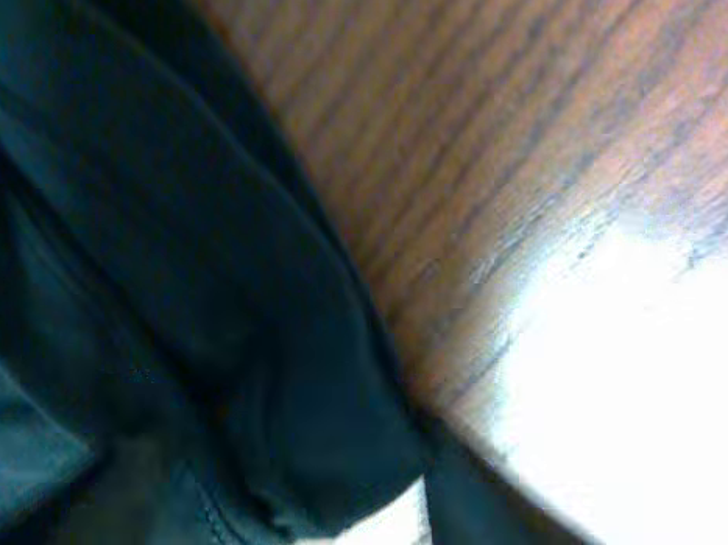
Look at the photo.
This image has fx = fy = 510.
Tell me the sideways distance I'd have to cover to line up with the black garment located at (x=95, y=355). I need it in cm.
left 3.8

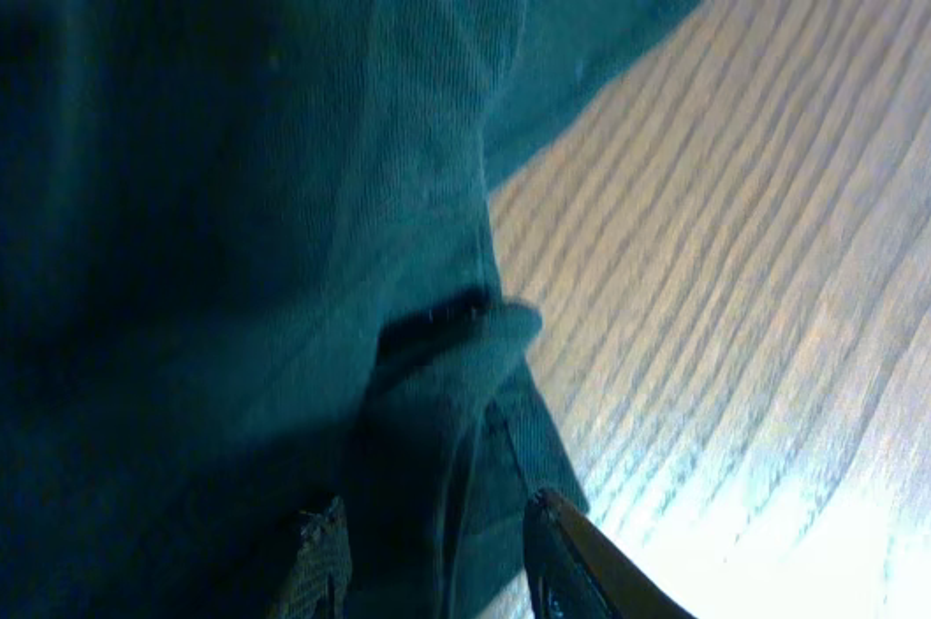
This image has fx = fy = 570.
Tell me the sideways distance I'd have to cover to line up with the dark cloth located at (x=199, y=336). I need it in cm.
left 3.8

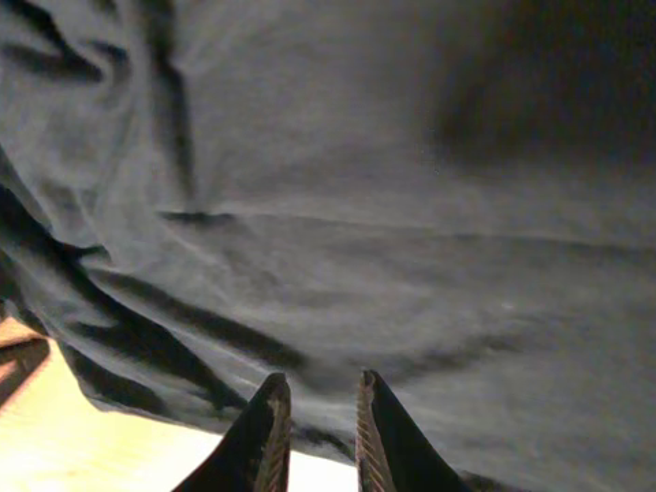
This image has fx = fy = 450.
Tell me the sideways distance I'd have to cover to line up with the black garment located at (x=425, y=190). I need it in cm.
right 3.1

